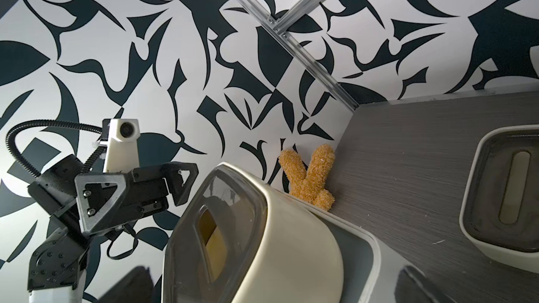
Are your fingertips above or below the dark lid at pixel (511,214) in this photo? Below
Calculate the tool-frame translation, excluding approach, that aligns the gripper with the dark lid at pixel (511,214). Right 33.9 centimetres; down 17.6 centimetres
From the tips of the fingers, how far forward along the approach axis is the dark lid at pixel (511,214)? ~22.1 centimetres
